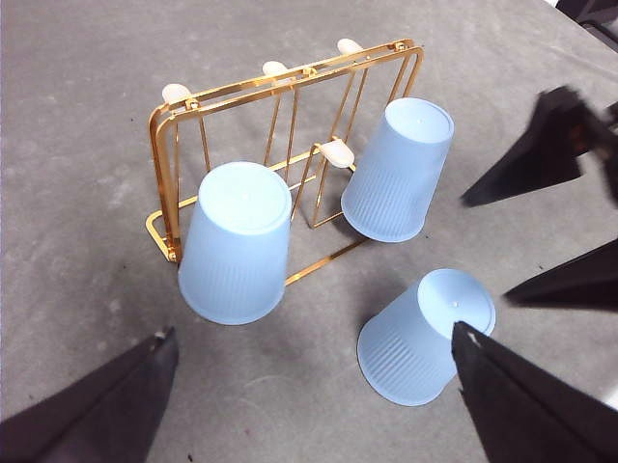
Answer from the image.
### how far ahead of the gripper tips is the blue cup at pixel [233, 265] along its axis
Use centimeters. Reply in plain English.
Only counting the approach direction, the blue cup at pixel [233, 265] is forward of the fingertip plane by 14.3cm.

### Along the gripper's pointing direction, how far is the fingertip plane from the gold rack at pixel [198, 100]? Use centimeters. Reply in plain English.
The along-axis distance from the fingertips to the gold rack at pixel [198, 100] works out to 17.9cm.

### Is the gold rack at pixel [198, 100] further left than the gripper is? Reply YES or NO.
YES

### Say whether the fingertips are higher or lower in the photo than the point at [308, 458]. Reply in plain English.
In the photo, the fingertips appear higher than the point at [308, 458].

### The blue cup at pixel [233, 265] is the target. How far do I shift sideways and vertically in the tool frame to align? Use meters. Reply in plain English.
To line the gripper up with the blue cup at pixel [233, 265] in its own frame, it should move 0.053m to the left and 0.044m down.

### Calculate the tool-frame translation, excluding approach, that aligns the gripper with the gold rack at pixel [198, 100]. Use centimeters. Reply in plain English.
The alignment correction needed for the gold rack at pixel [198, 100] in gripper coordinates is 7.4cm to the left and 5.2cm up.

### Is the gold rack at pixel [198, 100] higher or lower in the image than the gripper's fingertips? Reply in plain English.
In the image, the gold rack at pixel [198, 100] appears higher than the gripper's fingertips.

